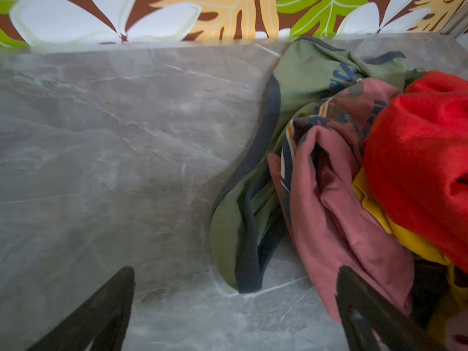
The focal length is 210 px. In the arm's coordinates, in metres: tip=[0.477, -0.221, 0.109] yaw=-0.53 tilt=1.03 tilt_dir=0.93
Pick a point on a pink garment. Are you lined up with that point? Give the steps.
Pink garment: pixel (342, 202)
Going straight down, the gripper lands at: (213, 291)
Gap right in the picture ≈ 0.086 m
Gap up in the picture ≈ 0.049 m
Picture right, in the arm's axes = (cos(yaw), sin(yaw)) = (cos(-0.53), sin(-0.53)) = (0.863, -0.506)
Picture up, in the arm's axes = (-sin(yaw), cos(yaw)) = (0.506, 0.863)
Move = gap right × picture right + gap up × picture up = 0.086 × (0.863, -0.506) + 0.049 × (0.506, 0.863) = (0.099, -0.001) m
New position = tip + move = (0.477, -0.221) + (0.099, -0.001) = (0.576, -0.222) m
Length of the move = √(0.099² + (-0.001)²) = 0.099 m
Lined up (within 0.02 m)? 0.099 ≥ 0.02, so no
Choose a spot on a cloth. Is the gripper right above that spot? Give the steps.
Cloth: pixel (303, 78)
Going straight down, the gripper lands at: (213, 291)
Gap right in the picture ≈ 0.110 m
Gap up in the picture ≈ 0.235 m
Picture right, in the arm's axes = (cos(yaw), sin(yaw)) = (cos(-0.53), sin(-0.53)) = (0.863, -0.506)
Picture up, in the arm's axes = (-sin(yaw), cos(yaw)) = (0.506, 0.863)
Move = gap right × picture right + gap up × picture up = 0.110 × (0.863, -0.506) + 0.235 × (0.506, 0.863) = (0.214, 0.147) m
New position = tip + move = (0.477, -0.221) + (0.214, 0.147) = (0.691, -0.074) m
Length of the move = √(0.214² + 0.147²) = 0.260 m
Lined up (within 0.02 m)? 0.260 ≥ 0.02, so no
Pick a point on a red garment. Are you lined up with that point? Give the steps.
Red garment: pixel (457, 169)
Going straight down, the gripper lands at: (213, 291)
Gap right in the picture ≈ 0.099 m
Gap up in the picture ≈ 0.041 m
Picture right, in the arm's axes = (cos(yaw), sin(yaw)) = (cos(-0.53), sin(-0.53)) = (0.863, -0.506)
Picture up, in the arm's axes = (-sin(yaw), cos(yaw)) = (0.506, 0.863)
Move = gap right × picture right + gap up × picture up = 0.099 × (0.863, -0.506) + 0.041 × (0.506, 0.863) = (0.106, -0.015) m
New position = tip + move = (0.477, -0.221) + (0.106, -0.015) = (0.583, -0.236) m
Length of the move = √(0.106² + (-0.015)²) = 0.107 m
Lined up (within 0.02 m)? 0.107 ≥ 0.02, so no
